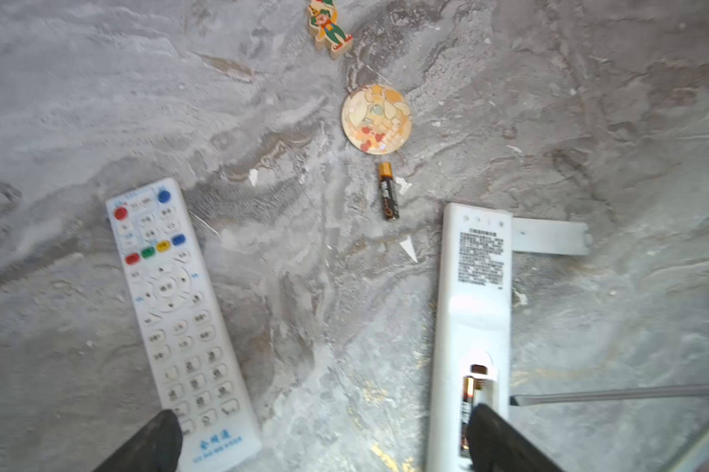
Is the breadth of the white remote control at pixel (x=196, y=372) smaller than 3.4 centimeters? No
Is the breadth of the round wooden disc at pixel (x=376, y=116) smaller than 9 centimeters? Yes
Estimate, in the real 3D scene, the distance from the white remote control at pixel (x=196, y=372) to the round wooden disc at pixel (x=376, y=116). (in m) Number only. 0.219
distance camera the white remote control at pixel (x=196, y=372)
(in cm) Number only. 18.4
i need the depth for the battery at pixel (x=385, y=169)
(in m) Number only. 0.226
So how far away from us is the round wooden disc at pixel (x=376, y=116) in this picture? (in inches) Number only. 9.3
